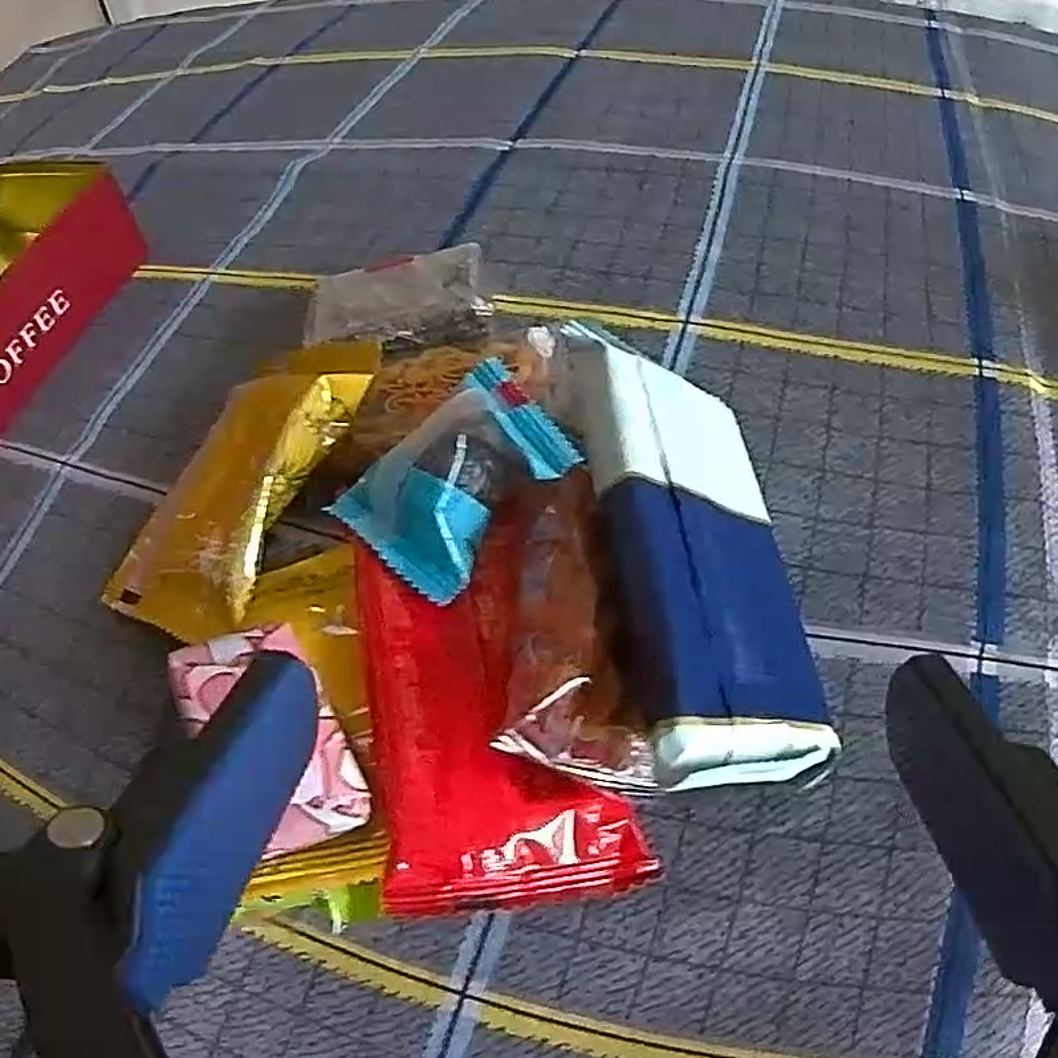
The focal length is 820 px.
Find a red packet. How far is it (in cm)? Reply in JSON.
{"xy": [491, 826], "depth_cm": 15.4}
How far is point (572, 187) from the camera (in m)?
0.34
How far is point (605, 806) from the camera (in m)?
0.16
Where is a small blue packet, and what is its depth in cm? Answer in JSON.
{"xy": [424, 504], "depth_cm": 18.7}
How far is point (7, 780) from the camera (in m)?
0.18
